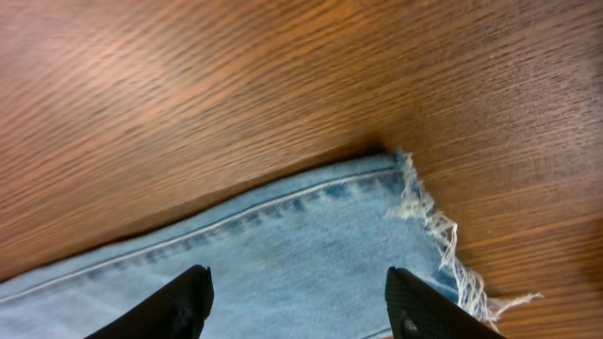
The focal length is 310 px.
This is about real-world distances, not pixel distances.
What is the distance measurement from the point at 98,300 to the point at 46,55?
17.3 centimetres

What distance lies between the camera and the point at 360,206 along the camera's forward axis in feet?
0.48

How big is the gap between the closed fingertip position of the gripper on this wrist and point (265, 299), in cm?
10.9

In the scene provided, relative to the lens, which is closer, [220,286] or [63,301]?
[220,286]

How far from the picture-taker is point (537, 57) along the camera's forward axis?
108mm

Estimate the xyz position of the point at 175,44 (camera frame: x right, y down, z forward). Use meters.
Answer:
(-0.048, -0.048, 0.119)

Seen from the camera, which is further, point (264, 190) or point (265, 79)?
point (264, 190)

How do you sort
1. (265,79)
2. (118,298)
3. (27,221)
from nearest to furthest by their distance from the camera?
(265,79)
(27,221)
(118,298)

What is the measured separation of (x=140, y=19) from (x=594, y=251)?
0.23 m

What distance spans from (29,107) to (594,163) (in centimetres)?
25.0

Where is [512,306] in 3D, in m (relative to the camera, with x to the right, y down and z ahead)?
(0.125, 0.081, 0.177)

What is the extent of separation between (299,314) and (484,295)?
11.0 cm

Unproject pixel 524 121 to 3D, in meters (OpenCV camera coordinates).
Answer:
(0.089, -0.019, 0.120)

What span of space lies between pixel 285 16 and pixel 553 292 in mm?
200

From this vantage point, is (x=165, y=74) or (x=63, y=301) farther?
(x=63, y=301)

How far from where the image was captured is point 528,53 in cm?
10.7

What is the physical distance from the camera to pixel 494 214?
0.14 metres

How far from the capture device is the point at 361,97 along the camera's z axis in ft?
0.40

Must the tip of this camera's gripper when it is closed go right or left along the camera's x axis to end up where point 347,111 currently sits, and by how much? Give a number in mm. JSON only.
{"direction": "right", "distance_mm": 20}

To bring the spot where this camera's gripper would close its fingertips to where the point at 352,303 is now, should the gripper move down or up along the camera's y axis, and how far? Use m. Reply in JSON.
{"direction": "down", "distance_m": 0.047}

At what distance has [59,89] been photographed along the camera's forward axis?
134mm

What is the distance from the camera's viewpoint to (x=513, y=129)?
4.80 inches

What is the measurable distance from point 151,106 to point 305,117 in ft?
0.22

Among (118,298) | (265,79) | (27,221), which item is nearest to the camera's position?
(265,79)

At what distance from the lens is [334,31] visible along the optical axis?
11.0 centimetres

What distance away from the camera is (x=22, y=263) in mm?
205

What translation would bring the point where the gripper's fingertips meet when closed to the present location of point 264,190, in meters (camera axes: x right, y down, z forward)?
(-0.017, -0.024, 0.056)
